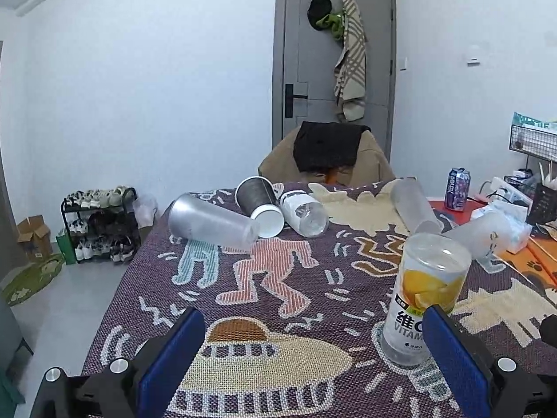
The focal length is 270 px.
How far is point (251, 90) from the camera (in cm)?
163.0
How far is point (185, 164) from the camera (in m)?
1.739
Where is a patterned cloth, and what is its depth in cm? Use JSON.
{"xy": [291, 417], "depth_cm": 20.4}
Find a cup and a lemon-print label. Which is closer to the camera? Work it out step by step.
Cup: pixel (195, 219), depth ≈ 44.7 cm
Lemon-print label: pixel (419, 289), depth ≈ 20.9 cm
Depths: 20.9 < 44.7
Closer: lemon-print label
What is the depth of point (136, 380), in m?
0.060
